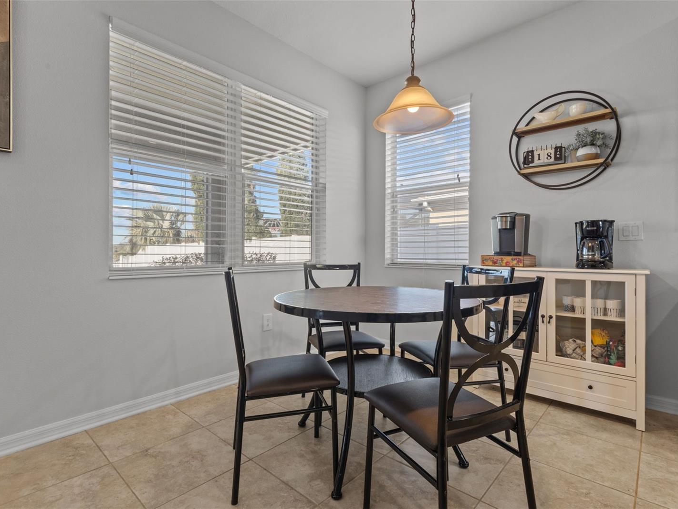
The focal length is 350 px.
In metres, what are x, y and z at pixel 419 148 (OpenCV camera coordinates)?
(0.79, -1.04, 3.46)

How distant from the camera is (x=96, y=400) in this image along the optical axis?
80.6 inches

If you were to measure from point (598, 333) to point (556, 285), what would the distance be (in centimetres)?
36

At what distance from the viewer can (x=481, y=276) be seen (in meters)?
2.65

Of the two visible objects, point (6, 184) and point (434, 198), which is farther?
point (434, 198)

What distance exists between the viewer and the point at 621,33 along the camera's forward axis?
2.38 m

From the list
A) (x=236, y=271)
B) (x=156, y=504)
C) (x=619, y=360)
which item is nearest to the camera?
(x=156, y=504)

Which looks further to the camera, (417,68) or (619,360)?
(417,68)

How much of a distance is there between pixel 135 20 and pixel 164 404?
7.98ft

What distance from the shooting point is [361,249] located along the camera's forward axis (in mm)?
3883

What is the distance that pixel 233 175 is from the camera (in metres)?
2.71

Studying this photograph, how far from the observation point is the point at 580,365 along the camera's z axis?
86.5 inches

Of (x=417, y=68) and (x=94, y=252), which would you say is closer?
(x=94, y=252)

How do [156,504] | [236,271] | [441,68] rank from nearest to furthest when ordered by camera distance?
[156,504] < [236,271] < [441,68]

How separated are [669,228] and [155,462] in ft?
10.5

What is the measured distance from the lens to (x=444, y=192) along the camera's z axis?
330cm

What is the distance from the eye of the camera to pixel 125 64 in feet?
7.09

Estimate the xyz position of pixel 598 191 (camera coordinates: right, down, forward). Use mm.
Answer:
(1809, -442, 2463)

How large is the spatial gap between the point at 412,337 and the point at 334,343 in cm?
158

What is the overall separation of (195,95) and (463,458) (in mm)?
2740

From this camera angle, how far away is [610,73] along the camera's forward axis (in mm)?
2424

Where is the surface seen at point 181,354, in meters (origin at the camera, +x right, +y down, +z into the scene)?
(-1.07, 0.68, 2.40)

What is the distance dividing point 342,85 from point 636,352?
10.7 ft
